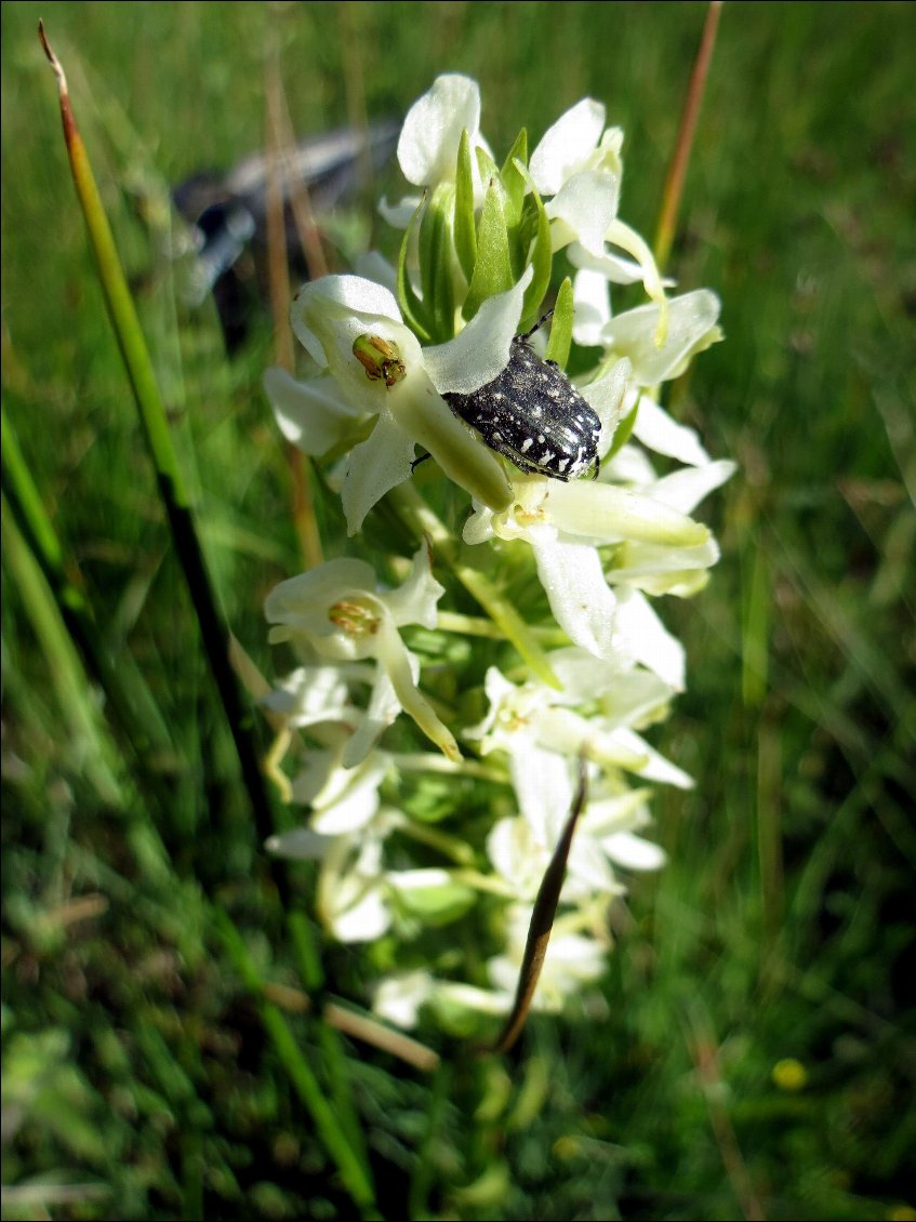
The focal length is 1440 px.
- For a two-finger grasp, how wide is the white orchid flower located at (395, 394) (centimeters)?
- roughly 1.6 cm
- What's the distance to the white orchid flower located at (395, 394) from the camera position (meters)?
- Somewhere near 0.093 m.
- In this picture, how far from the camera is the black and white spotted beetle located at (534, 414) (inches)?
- I'd estimate 3.6 in.
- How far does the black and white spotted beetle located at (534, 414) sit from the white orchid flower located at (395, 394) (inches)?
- My estimate is 0.4 in.
